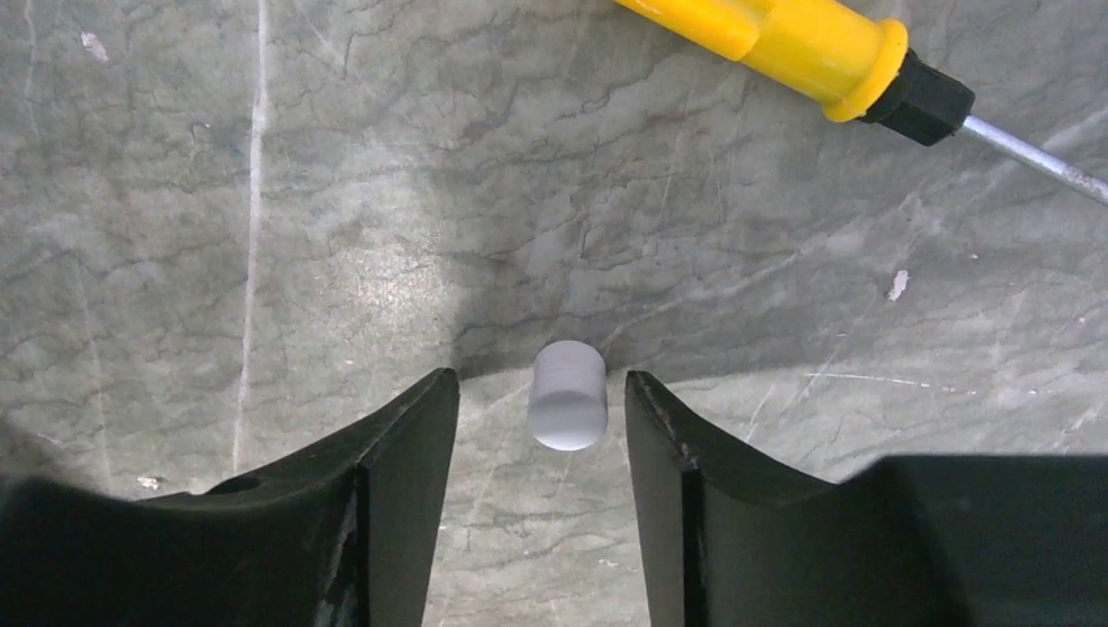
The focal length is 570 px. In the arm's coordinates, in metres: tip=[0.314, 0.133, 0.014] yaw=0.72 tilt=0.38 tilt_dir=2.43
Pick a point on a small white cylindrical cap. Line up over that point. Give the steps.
Small white cylindrical cap: at (567, 408)
Going straight down, the gripper lands at: (542, 382)
Gap right in the picture ≈ 0.006 m
Gap up in the picture ≈ 0.003 m
Picture right, in the arm's axes = (cos(yaw), sin(yaw)) = (cos(0.72), sin(0.72)) = (0.752, 0.659)
Picture up, in the arm's axes = (-sin(yaw), cos(yaw)) = (-0.659, 0.752)
Move = gap right * picture right + gap up * picture up = 0.006 * (0.752, 0.659) + 0.003 * (-0.659, 0.752) = (0.003, 0.006) m
New position = tip + move = (0.314, 0.133) + (0.003, 0.006) = (0.317, 0.139) m
Distance to move = sqrt(0.003^2 + 0.006^2) = 0.007 m
Lined up to begin with (within 0.02 m)? 0.007 < 0.02, so yes
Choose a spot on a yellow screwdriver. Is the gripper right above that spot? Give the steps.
Yellow screwdriver: at (836, 55)
Going straight down, the gripper lands at: (542, 382)
Gap right in the picture ≈ 0.054 m
Gap up in the picture ≈ 0.080 m
Picture right, in the arm's axes = (cos(yaw), sin(yaw)) = (cos(0.72), sin(0.72)) = (0.752, 0.659)
Picture up, in the arm's axes = (-sin(yaw), cos(yaw)) = (-0.659, 0.752)
Move = gap right * picture right + gap up * picture up = 0.054 * (0.752, 0.659) + 0.080 * (-0.659, 0.752) = (-0.012, 0.096) m
New position = tip + move = (0.314, 0.133) + (-0.012, 0.096) = (0.302, 0.229) m
Distance to move = sqrt((-0.012)^2 + 0.096^2) = 0.097 m
Lined up (within 0.02 m)? 0.097 >= 0.02, so no
